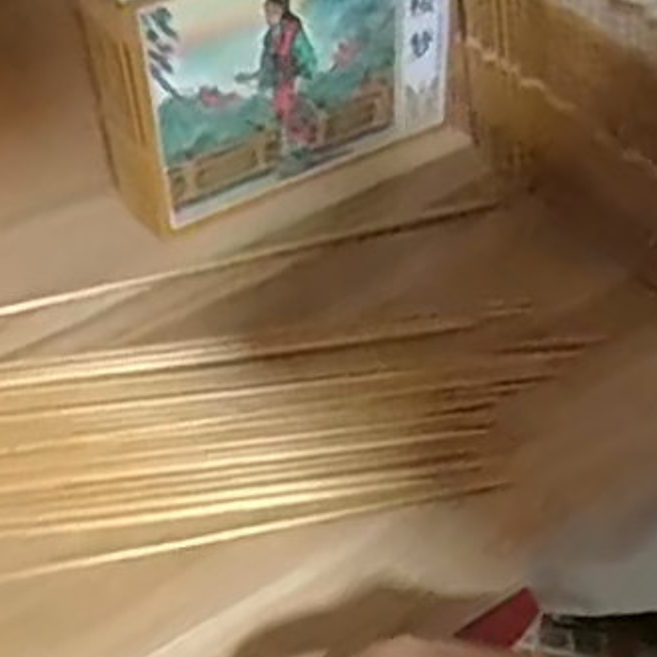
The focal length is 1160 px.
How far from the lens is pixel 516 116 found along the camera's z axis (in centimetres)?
46.7

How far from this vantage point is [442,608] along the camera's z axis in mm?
346

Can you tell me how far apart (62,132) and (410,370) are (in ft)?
0.556

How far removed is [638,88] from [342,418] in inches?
6.01

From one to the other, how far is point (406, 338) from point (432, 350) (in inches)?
0.47

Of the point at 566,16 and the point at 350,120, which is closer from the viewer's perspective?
the point at 566,16

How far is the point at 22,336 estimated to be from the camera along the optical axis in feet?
1.409

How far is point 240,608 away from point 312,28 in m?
0.222

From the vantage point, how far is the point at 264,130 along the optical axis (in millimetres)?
465

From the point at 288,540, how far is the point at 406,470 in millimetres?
46

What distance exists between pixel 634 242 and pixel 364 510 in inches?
6.04

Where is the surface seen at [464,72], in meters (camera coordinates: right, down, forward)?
(0.057, -0.105, 0.490)

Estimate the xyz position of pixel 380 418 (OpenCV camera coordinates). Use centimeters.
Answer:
(1.8, 3.1, 39.1)

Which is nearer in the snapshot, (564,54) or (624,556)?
(564,54)

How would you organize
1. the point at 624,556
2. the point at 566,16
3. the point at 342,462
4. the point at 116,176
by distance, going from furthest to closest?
1. the point at 624,556
2. the point at 116,176
3. the point at 566,16
4. the point at 342,462

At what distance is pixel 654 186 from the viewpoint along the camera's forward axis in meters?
0.418

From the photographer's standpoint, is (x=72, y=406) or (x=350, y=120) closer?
(x=72, y=406)

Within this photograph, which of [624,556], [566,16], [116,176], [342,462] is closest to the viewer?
[342,462]

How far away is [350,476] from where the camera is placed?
1.236 feet

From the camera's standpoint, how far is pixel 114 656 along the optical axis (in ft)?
1.103

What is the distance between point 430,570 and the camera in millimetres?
352

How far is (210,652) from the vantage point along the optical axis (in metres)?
0.333

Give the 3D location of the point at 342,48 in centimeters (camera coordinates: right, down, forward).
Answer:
(0.6, -10.7, 46.1)
